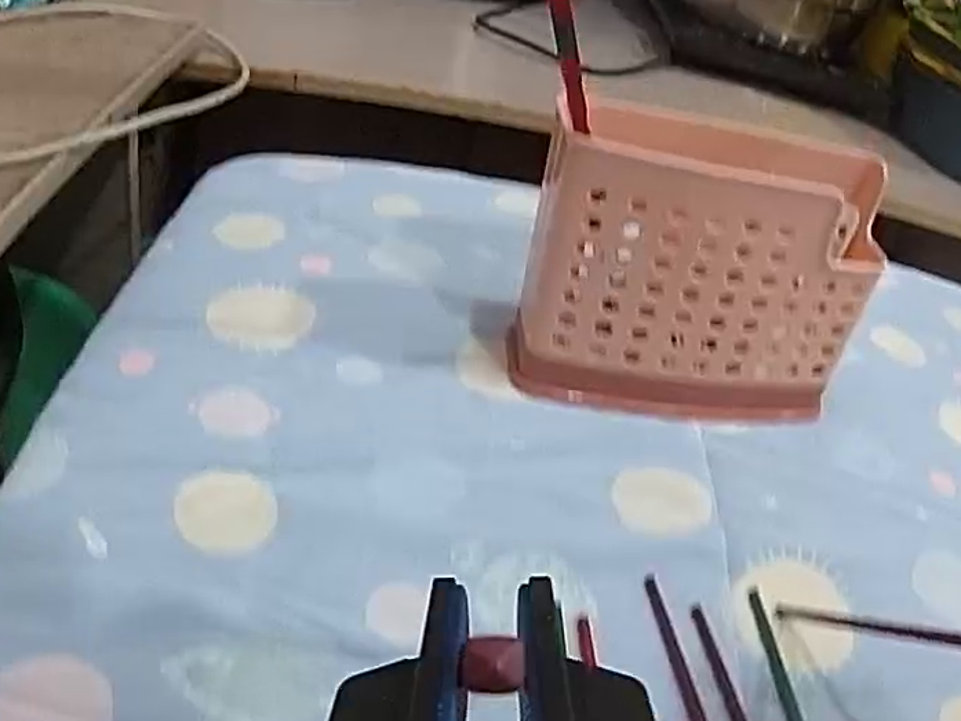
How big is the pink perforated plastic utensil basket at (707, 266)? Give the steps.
Actual span ≈ 16.1 cm
Edge pixels: (676, 415), (730, 124)
Apparent span = √((730 − 676)² + (415 − 124)²) = 296 px
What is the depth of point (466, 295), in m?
0.51
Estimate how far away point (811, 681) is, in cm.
33.3
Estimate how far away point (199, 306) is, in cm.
46.0
